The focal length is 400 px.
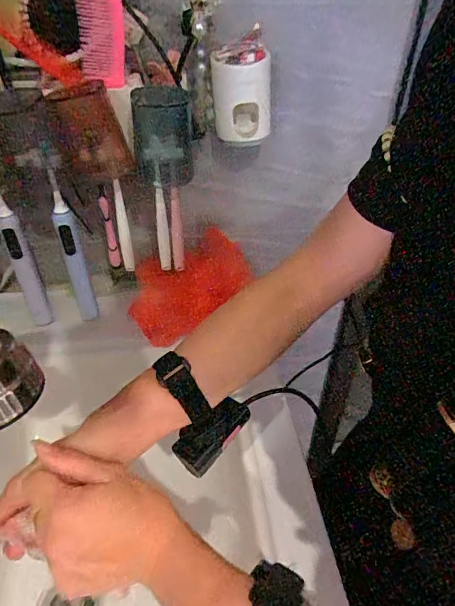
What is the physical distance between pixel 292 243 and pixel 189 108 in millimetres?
284

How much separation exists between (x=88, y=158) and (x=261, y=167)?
0.818 feet

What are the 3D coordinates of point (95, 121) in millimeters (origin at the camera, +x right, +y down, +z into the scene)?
(-143, -197, 436)

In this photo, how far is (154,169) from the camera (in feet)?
1.70

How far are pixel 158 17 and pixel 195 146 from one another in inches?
5.74

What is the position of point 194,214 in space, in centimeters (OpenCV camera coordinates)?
(-5.0, -13.3, 60.5)

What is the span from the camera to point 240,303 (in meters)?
0.34

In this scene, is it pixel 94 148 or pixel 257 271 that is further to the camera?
pixel 257 271

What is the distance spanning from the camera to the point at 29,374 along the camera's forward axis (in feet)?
0.76

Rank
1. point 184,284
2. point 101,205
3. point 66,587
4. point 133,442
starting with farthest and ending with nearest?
1. point 184,284
2. point 101,205
3. point 133,442
4. point 66,587

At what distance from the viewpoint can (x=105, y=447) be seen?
313mm

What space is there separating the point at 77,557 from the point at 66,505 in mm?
33

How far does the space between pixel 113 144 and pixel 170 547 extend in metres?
0.41

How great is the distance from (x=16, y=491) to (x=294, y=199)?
0.53 meters

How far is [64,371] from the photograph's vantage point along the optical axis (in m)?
0.58

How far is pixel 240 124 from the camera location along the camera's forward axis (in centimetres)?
51.6

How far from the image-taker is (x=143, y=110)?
46.1 centimetres

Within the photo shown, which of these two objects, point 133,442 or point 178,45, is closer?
point 133,442

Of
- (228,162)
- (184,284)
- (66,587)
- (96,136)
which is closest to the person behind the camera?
(66,587)

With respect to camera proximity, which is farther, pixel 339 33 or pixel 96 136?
pixel 339 33

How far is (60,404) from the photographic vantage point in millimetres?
574

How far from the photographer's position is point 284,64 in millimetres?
510

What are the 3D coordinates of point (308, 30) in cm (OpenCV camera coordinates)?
(9.9, -33.2, 49.2)
